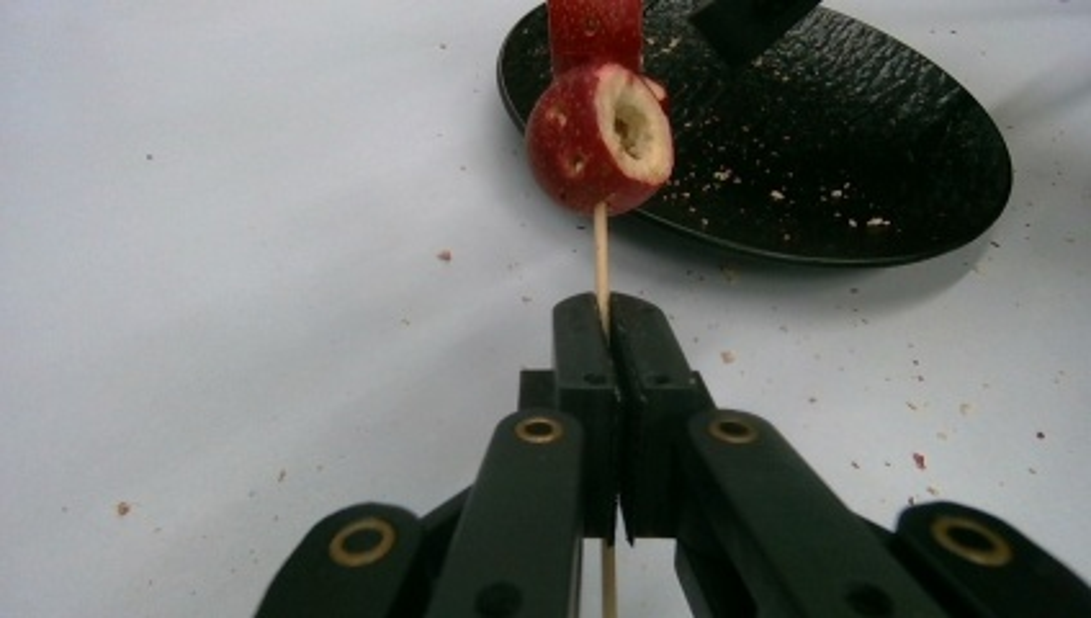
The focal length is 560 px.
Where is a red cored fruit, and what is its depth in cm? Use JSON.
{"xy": [600, 148], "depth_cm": 8.6}
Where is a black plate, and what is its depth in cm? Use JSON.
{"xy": [842, 168], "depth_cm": 22.4}
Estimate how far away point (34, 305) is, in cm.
16.2
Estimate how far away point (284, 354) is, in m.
0.159
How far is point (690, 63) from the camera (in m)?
0.267
